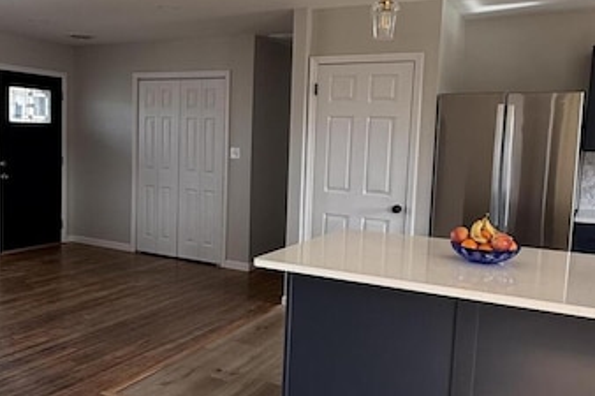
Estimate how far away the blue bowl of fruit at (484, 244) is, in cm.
258.4
